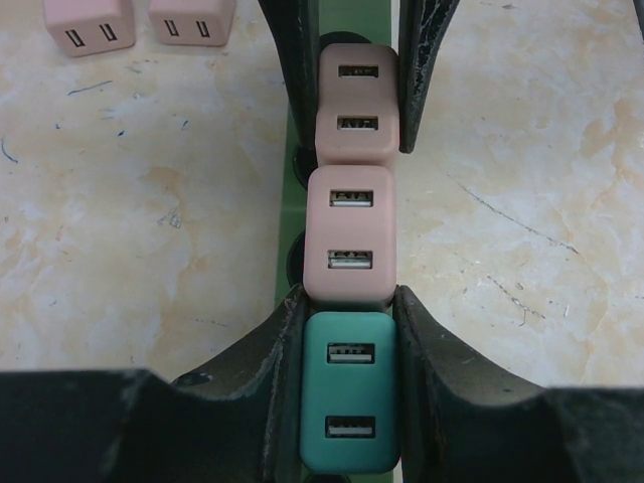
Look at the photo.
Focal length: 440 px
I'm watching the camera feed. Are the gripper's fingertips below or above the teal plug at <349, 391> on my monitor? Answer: In the image, the gripper's fingertips are above the teal plug at <349, 391>.
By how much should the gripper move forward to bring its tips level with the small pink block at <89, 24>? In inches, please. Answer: Approx. 6.4in.
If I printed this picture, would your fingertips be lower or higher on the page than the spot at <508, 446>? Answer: The fingertips are higher in the picture.
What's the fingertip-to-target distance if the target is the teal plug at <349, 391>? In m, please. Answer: Close to 0.044m.
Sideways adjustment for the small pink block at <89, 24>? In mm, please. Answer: Maybe 146mm to the left.
